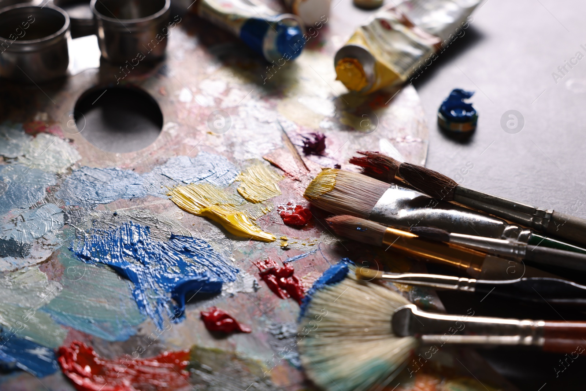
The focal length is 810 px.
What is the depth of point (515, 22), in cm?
37.6
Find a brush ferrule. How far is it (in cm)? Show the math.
Pixel: (466, 329)
Opposite edges: (392, 322), (543, 335)
Apparent size = √((543 − 392)² + (335 − 322)²) = 152 px
Actual size ≈ 4.2 cm
Depth = focal length × actual size ÷ apparent size = 810 × 4.2 ÷ 152 = 22.4 cm
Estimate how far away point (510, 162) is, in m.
0.298
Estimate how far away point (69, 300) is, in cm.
23.7
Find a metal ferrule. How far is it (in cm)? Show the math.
Pixel: (438, 216)
Opposite edges: (376, 203), (529, 235)
Apparent size = √((529 − 376)² + (235 − 203)²) = 156 px
Actual size ≈ 4.9 cm
Depth = focal length × actual size ÷ apparent size = 810 × 4.9 ÷ 156 = 25.4 cm
